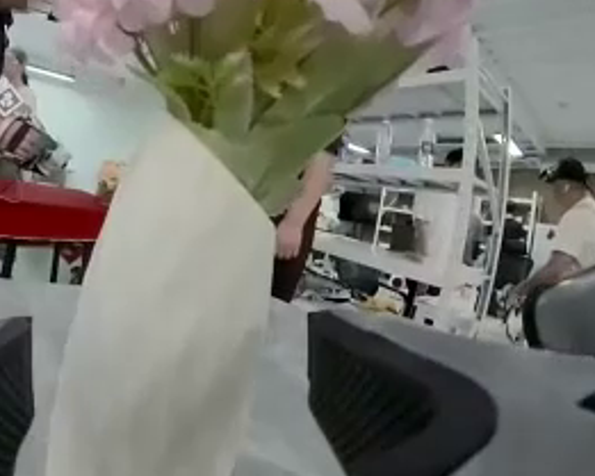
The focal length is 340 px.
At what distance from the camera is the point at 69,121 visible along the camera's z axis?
14.578ft

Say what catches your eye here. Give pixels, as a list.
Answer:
- cream vase (156, 354)

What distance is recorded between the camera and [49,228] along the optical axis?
1.015 meters

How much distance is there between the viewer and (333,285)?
232.5cm

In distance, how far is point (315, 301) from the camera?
84.33 inches

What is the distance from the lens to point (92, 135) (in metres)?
4.851

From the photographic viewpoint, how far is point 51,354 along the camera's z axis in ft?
0.917

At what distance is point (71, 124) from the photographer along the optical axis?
14.733 ft

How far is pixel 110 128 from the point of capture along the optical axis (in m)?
5.107
